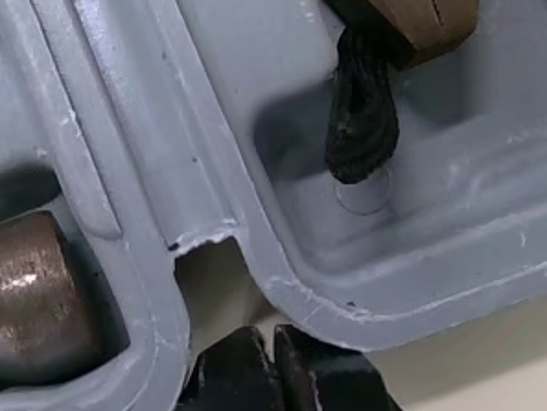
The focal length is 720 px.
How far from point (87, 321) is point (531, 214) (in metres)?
0.055

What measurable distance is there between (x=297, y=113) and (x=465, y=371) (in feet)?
0.137

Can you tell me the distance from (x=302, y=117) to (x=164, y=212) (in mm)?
22

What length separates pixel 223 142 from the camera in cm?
9.1

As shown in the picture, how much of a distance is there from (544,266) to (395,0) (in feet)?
0.120

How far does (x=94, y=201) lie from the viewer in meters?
0.087

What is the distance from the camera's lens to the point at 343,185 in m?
0.095

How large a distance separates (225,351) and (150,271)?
0.014 meters

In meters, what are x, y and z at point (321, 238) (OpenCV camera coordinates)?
(0.006, 0.004, 0.096)

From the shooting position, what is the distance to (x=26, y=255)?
85mm

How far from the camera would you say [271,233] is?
0.292ft

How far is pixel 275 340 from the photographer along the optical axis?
9.6cm

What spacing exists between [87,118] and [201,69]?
15 millimetres

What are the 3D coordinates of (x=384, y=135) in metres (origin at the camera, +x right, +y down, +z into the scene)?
(0.013, -0.008, 0.087)

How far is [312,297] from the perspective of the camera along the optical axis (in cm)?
8.7

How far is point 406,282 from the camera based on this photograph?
89mm

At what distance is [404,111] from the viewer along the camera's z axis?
3.95 inches

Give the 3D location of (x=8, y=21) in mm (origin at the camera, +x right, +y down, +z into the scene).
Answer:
(-34, -23, 92)
